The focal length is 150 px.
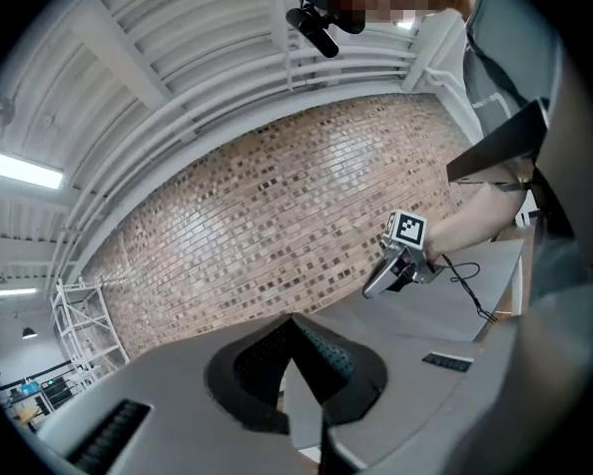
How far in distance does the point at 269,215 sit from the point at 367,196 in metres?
0.83

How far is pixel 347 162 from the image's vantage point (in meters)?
1.19

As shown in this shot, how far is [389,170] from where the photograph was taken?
1.19m

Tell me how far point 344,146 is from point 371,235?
2.709 ft

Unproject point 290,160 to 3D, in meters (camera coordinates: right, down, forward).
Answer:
(-0.054, -0.658, 1.190)

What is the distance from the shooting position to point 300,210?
3.799 feet

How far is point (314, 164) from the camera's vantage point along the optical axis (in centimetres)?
118.6

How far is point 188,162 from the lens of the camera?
1.19 meters

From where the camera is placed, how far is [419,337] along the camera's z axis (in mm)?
378

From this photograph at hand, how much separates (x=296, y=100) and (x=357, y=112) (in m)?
0.65

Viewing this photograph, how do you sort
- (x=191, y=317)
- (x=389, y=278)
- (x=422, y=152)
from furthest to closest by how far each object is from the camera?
(x=422, y=152), (x=191, y=317), (x=389, y=278)

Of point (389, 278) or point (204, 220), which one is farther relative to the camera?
point (204, 220)

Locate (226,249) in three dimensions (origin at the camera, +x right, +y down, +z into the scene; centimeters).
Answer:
(-56.2, 10.2, 113.7)

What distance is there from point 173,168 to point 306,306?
5.971 feet

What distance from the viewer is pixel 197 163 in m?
1.20

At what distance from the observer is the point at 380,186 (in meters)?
1.17

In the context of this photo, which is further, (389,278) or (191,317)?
(191,317)

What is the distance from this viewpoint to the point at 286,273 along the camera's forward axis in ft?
3.69

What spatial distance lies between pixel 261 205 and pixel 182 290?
3.419ft

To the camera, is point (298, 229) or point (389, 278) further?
point (298, 229)

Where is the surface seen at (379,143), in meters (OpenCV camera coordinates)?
(0.813, -0.910, 1.207)

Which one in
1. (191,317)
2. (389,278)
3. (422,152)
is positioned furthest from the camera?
(422,152)

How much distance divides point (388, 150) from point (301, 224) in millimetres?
1131
